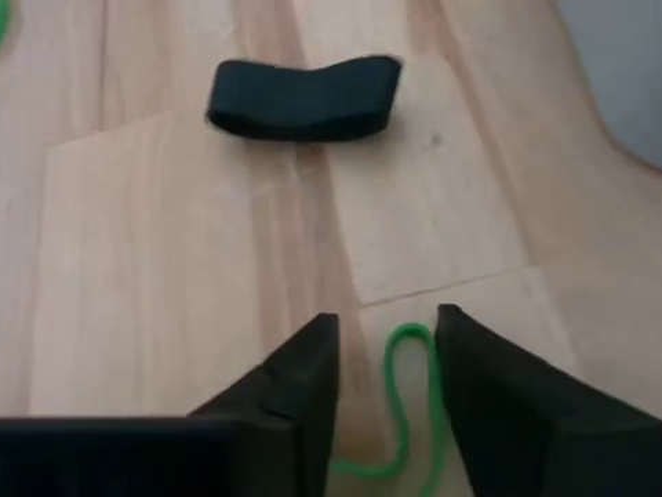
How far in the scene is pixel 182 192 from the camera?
12.9 cm

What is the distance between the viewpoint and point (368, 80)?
0.386 feet

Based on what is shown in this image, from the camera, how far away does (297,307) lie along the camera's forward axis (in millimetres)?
112

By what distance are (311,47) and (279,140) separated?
0.115ft

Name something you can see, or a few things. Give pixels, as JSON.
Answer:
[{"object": "green rubber band", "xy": [408, 401]}]

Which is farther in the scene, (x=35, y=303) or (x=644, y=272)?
(x=35, y=303)

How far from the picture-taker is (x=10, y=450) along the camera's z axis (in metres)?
0.035

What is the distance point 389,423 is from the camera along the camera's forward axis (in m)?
0.100

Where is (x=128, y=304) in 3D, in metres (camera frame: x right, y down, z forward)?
(-0.054, 0.015, 0.121)

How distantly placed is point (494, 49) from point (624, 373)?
0.300 feet

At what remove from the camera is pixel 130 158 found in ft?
0.449

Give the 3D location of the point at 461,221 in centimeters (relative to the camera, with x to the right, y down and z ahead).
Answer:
(3.3, -0.7, 11.1)

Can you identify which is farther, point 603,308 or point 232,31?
point 232,31

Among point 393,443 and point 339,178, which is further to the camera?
point 339,178

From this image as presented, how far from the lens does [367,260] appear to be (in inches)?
4.41

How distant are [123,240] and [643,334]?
135 mm

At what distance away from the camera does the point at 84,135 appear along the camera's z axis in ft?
0.469

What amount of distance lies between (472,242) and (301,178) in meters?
0.048
